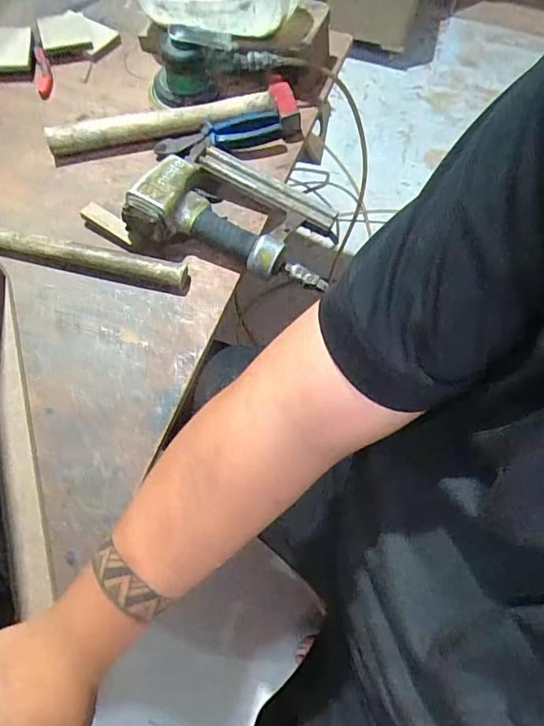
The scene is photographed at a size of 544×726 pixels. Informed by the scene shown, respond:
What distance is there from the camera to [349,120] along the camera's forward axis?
1.45 metres

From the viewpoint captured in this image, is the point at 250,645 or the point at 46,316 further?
the point at 250,645

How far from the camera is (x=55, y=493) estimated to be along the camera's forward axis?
462 mm

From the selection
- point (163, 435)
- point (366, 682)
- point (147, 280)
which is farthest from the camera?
point (147, 280)

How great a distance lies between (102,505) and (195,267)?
296 mm

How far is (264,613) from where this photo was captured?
0.88 metres

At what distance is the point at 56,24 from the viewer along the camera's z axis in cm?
66.0

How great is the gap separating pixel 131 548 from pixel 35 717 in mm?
119

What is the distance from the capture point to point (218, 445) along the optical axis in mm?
297

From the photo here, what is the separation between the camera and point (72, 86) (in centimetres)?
67.9

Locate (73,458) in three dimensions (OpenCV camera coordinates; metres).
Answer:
(-0.201, 0.096, 0.477)

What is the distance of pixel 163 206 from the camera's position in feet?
1.79

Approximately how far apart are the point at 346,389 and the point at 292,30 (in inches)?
24.79

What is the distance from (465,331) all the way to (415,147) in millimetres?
1381

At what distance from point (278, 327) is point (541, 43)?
1.41m

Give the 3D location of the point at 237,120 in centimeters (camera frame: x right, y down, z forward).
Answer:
(-4.8, -33.7, 65.6)

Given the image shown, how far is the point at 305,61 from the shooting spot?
688mm

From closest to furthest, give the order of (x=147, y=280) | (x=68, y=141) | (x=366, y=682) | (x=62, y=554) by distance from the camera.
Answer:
(x=366, y=682) < (x=62, y=554) < (x=147, y=280) < (x=68, y=141)

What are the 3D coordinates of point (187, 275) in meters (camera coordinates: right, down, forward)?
(-0.102, -0.106, 0.569)

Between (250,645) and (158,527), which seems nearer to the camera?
(158,527)

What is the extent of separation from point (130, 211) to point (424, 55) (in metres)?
1.45

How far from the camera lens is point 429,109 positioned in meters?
1.44
